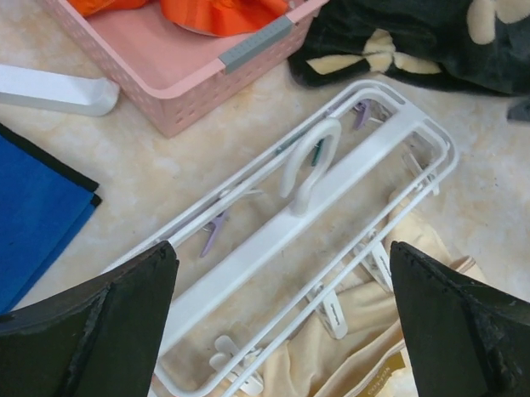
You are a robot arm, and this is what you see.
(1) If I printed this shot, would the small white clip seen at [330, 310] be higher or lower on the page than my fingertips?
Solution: lower
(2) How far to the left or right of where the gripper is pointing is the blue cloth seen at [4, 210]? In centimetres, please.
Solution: left 22.6cm
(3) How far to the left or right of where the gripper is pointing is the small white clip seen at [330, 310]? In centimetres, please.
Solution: right 4.2cm
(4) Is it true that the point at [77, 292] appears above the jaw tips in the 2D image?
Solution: no
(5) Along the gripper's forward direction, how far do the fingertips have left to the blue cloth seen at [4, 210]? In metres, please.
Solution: 0.105m
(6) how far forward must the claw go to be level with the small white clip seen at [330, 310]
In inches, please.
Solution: 2.2in
